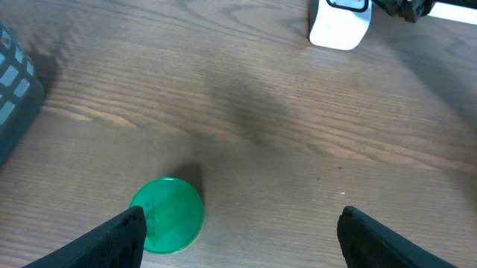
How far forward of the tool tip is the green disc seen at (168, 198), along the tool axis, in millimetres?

94 millimetres

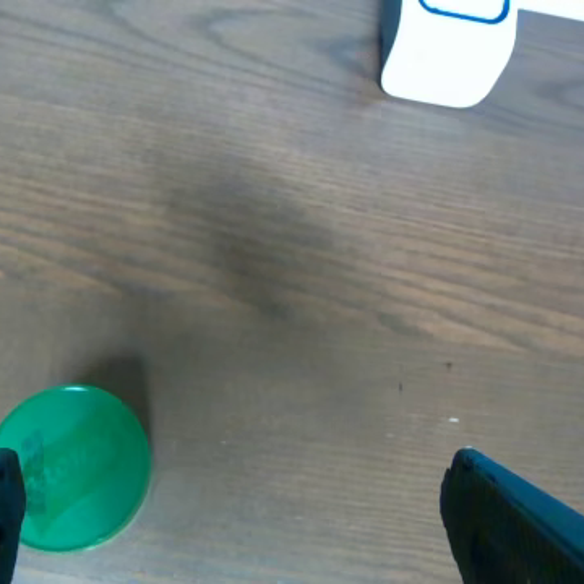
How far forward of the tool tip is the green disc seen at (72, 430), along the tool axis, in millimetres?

96 millimetres

